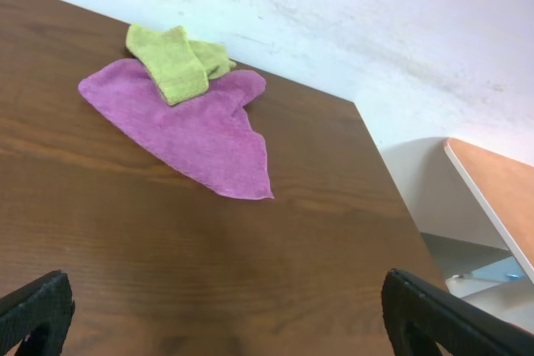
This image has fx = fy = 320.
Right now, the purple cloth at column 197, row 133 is 39.5 centimetres from the gripper tips.
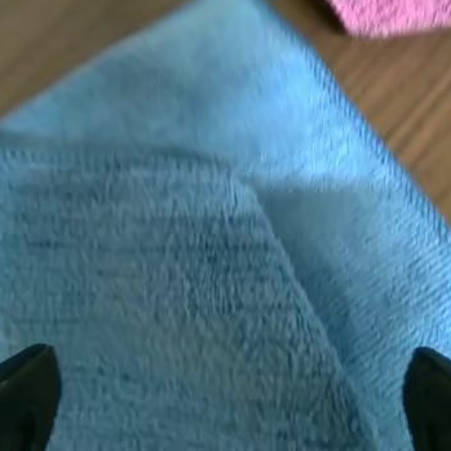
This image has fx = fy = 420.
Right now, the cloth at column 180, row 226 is 4.3 centimetres from the gripper tips.
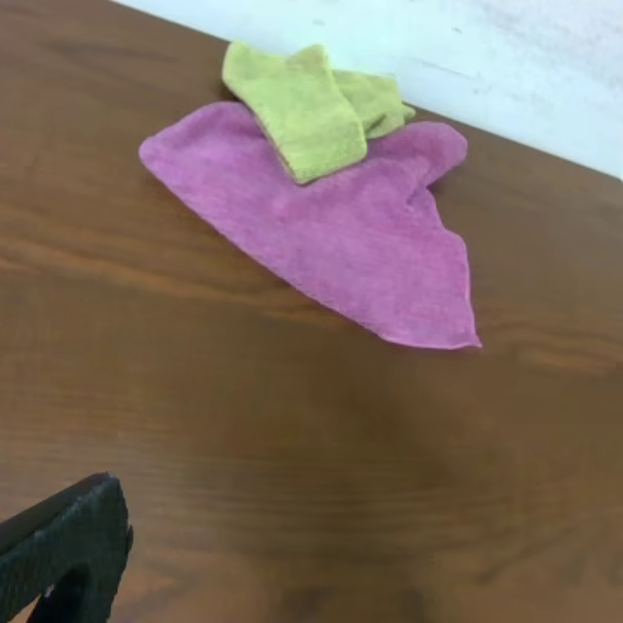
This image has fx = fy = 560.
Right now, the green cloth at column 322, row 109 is 45.0 centimetres from the gripper tips.
